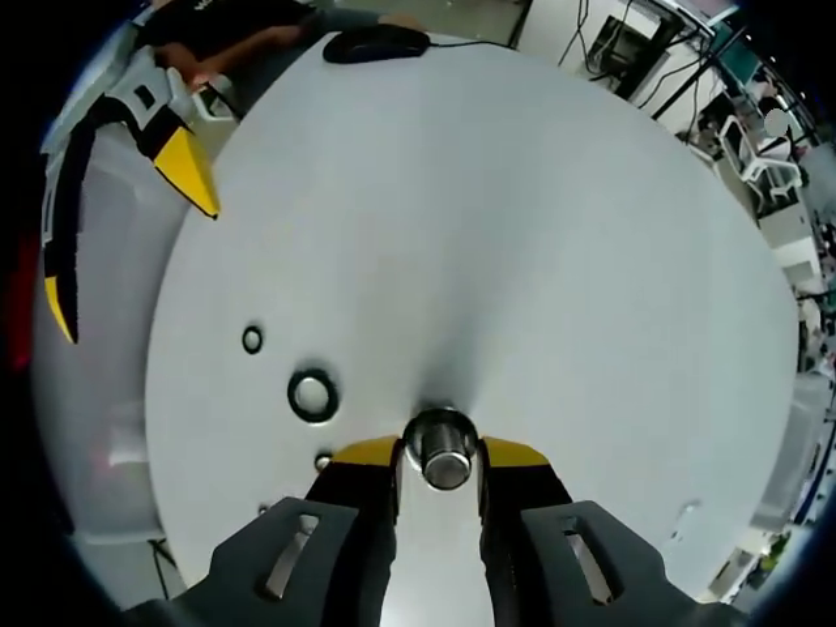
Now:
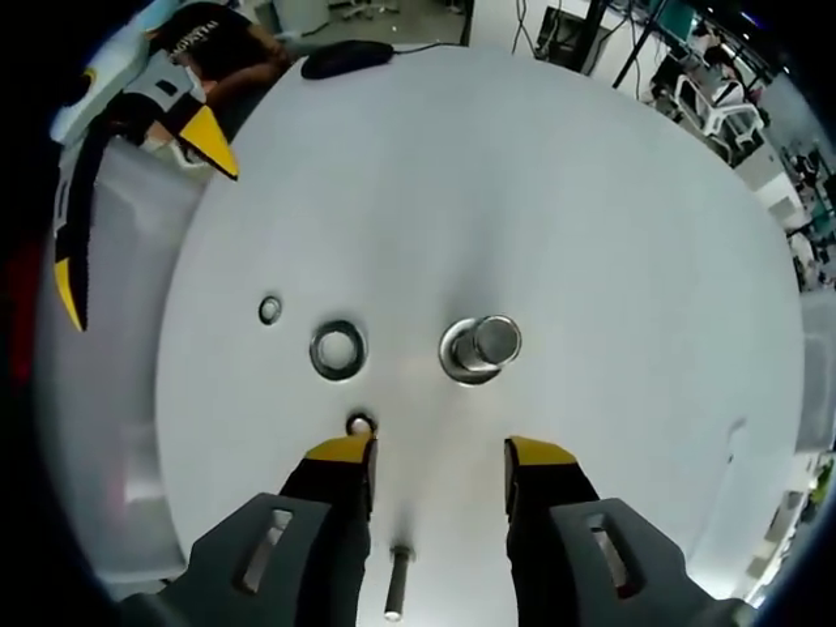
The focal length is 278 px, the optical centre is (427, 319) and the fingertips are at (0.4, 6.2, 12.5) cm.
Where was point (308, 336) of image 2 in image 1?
[287, 376]
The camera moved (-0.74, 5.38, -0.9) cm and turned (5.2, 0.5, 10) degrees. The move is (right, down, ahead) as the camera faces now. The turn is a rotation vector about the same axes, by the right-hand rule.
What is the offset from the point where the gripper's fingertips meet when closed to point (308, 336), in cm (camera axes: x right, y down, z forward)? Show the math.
Same point in image 1: (287, 376)
Lens distortion: too large to triangulate
Depth ≈ 16.0 cm
Right of the camera ≈ -7.3 cm
Down from the camera ≈ 1.0 cm
From the fingertips = (right, down, depth) - fingertips = (-7.3, 1.0, 16.0) - (0.4, 6.2, 12.5) = (-7.7, -5.2, 3.5) cm
Would closing now pinch that exact spot? no
